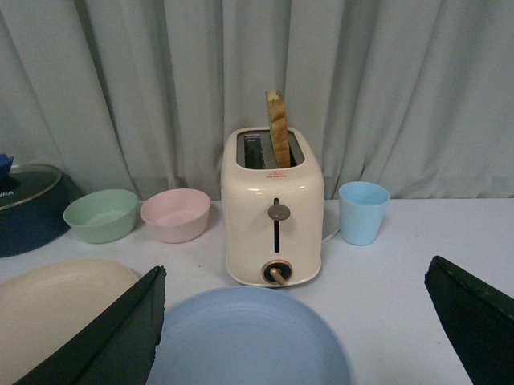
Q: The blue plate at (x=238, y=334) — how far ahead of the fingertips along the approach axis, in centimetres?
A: The blue plate at (x=238, y=334): 16.3 cm.
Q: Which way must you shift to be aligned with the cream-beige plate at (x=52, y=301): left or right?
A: Should be left.
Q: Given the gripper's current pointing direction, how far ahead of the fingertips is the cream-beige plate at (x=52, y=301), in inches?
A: The cream-beige plate at (x=52, y=301): 8.6 in.
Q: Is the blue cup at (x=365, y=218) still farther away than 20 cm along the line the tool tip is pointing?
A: yes
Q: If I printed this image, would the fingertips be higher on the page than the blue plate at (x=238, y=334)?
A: Yes.
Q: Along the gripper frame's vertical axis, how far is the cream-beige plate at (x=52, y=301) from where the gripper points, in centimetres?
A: It's 26.2 cm down in the gripper's frame.
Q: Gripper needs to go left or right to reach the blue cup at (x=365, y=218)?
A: Right, judging by the image.
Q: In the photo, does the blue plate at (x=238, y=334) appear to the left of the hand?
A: yes
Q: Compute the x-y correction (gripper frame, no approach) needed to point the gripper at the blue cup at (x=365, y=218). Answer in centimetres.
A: It's 15.3 cm right and 20.0 cm down in the gripper's frame.
